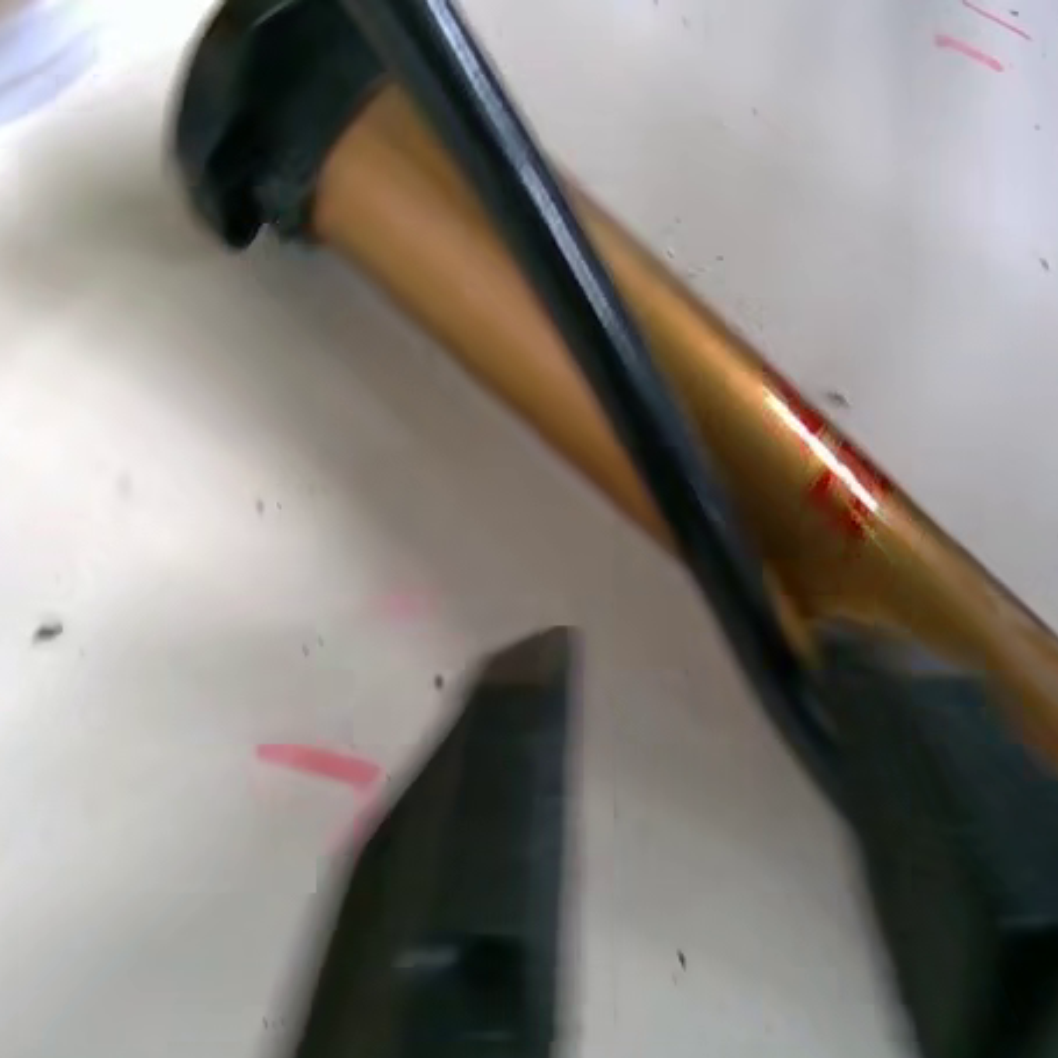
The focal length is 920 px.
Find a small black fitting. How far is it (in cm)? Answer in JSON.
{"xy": [284, 70], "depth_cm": 10.6}
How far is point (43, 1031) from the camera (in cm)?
8.6
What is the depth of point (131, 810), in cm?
9.6
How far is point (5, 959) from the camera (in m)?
0.09
